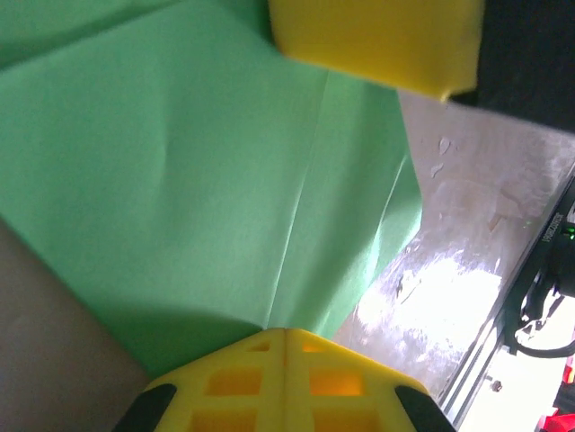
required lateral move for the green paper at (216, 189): Left
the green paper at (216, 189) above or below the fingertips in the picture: Above
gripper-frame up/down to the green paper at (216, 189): Up 4.5cm
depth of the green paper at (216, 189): 7.3cm
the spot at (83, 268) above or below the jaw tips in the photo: Above
